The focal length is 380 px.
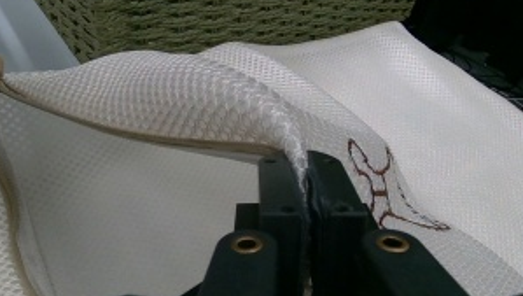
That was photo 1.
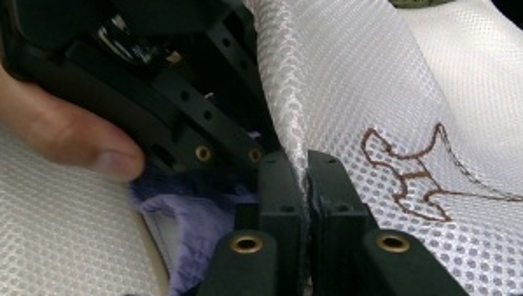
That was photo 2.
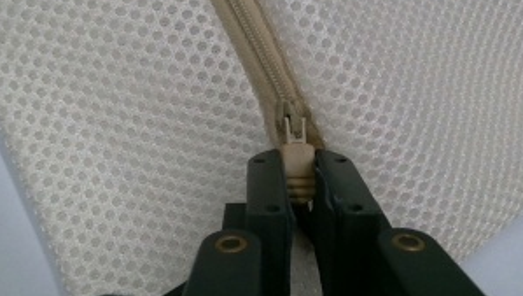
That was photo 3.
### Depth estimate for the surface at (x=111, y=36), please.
approx. 12.0 cm

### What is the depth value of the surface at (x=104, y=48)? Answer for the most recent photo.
approx. 12.1 cm

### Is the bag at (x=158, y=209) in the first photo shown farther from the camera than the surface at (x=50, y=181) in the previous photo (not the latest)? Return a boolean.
true

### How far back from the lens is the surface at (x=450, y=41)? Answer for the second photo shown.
approx. 34.1 cm

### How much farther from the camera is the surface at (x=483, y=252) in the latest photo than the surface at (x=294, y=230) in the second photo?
6.8 cm

